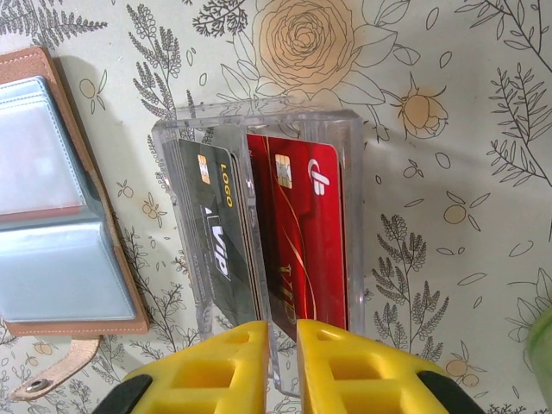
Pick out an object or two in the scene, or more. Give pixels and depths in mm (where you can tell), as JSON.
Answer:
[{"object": "credit cards", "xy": [306, 232], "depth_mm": 112}, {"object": "clear tray", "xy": [259, 119]}]

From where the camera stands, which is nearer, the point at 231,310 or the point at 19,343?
the point at 231,310

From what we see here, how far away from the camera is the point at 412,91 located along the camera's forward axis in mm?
134

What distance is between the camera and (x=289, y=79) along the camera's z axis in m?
0.141

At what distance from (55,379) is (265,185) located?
172mm

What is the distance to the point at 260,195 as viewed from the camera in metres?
0.129

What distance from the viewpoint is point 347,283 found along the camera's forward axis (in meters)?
0.104

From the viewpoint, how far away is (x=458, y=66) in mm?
128

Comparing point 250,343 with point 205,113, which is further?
point 205,113

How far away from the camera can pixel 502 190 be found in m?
0.142

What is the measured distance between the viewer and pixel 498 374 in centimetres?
17.5

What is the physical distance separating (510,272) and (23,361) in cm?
31.6

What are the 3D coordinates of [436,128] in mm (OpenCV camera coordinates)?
(65, -32, 138)

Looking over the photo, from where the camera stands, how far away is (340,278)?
0.104 m

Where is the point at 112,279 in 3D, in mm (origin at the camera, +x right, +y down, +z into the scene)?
(-91, 40, 184)

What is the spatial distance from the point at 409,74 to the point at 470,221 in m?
0.070

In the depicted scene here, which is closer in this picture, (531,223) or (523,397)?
(531,223)
